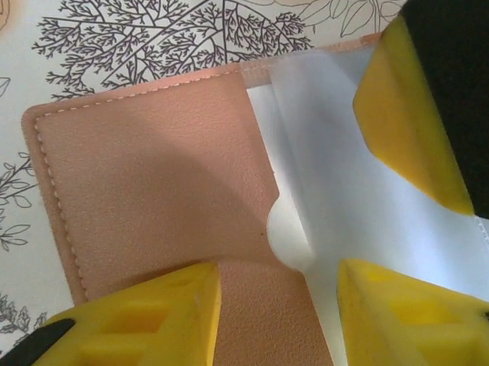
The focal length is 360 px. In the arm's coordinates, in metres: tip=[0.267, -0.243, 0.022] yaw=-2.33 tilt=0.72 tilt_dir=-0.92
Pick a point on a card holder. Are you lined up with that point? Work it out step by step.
Card holder: at (150, 175)
Where the gripper would land if lowered vertically: (274, 275)
Offset right in the picture: about -0.036 m
Offset up in the picture: about 0.028 m
Picture right, in the arm's axes = (cos(yaw), sin(yaw)) = (cos(-2.33), sin(-2.33)) = (-0.688, -0.725)
Picture up, in the arm's axes = (-sin(yaw), cos(yaw)) = (0.725, -0.688)
Move = offset right * picture right + offset up * picture up = -0.036 * (-0.688, -0.725) + 0.028 * (0.725, -0.688) = (0.045, 0.007) m
Target = tip + move = (0.267, -0.243) + (0.045, 0.007) = (0.312, -0.236) m
Distance to move = sqrt(0.045^2 + 0.007^2) = 0.046 m
Lined up (within 0.02 m)? 0.046 >= 0.02, so no
